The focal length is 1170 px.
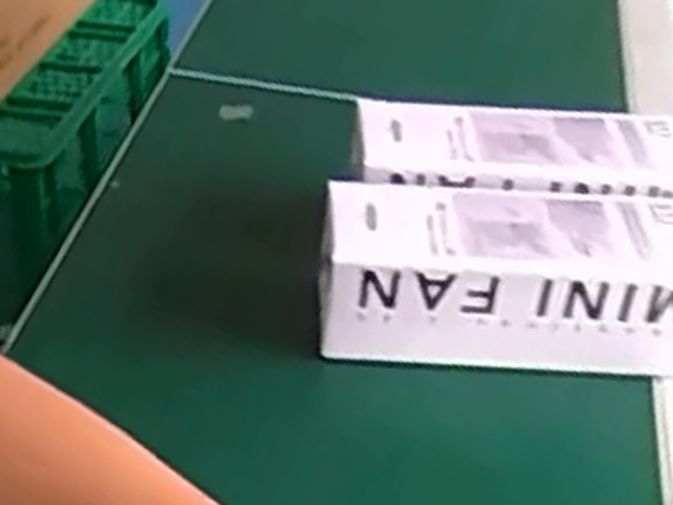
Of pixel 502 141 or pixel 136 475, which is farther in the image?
pixel 502 141

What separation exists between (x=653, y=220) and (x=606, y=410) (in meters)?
0.091

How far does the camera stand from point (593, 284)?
53.9 cm

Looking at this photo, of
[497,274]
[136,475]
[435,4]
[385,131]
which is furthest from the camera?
[435,4]

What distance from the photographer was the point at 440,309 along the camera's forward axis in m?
0.548

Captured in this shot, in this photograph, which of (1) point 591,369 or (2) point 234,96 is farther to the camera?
(2) point 234,96

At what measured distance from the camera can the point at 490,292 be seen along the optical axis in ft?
1.783

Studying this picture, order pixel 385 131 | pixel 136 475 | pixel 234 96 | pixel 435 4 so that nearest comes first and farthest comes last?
pixel 136 475 < pixel 385 131 < pixel 234 96 < pixel 435 4

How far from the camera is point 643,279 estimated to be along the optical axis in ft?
1.757

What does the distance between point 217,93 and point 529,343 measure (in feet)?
0.999

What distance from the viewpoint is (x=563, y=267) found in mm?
538

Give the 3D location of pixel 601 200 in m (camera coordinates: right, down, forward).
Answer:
(0.127, -0.026, 0.578)

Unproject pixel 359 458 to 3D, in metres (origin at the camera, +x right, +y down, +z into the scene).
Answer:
(0.011, 0.101, 0.601)

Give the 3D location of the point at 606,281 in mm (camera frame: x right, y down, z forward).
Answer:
(119, 12, 539)

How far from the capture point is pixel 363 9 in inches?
63.04

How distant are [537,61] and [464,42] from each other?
0.102 metres

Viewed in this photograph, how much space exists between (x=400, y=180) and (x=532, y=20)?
2.915 ft

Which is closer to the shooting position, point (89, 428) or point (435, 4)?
point (89, 428)

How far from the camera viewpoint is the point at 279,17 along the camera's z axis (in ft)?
5.491

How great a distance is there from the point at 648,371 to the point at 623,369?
0.012 meters

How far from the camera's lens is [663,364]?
0.566 metres

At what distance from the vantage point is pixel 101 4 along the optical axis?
1653 mm

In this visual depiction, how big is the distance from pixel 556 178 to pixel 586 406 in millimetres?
110
